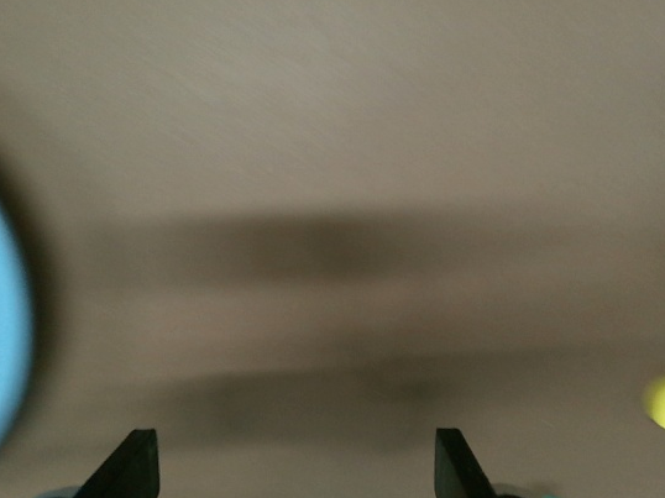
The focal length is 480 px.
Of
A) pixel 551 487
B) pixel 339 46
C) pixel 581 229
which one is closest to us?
pixel 339 46

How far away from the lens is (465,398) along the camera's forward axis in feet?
0.73

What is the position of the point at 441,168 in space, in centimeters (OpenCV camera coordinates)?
(4.6, -3.4, 20.2)

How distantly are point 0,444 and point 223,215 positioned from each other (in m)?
0.15

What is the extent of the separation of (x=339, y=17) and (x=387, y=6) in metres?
0.02

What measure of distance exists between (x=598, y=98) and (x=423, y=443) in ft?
0.56

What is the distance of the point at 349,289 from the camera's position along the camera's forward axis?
0.686 feet

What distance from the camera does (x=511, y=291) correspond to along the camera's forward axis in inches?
8.44

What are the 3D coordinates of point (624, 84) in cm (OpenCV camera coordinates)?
(12.1, -6.8, 20.0)

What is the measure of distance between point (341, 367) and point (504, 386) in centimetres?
7.8

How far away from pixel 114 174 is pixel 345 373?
0.13 metres

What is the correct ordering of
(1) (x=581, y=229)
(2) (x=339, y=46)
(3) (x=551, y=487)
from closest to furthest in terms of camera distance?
1. (2) (x=339, y=46)
2. (1) (x=581, y=229)
3. (3) (x=551, y=487)

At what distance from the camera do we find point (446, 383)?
0.726 ft

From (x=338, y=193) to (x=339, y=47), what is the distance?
57 millimetres

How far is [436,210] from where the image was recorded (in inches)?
8.07

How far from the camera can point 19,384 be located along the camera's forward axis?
19.3cm

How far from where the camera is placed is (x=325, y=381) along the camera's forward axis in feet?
0.71

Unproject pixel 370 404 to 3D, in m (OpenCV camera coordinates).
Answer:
(0.017, 0.072, 0.220)

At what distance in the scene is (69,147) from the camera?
7.43 inches

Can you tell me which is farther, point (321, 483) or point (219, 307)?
point (321, 483)

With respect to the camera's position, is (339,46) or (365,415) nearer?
(339,46)

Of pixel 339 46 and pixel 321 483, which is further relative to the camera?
pixel 321 483

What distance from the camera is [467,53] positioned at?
193mm
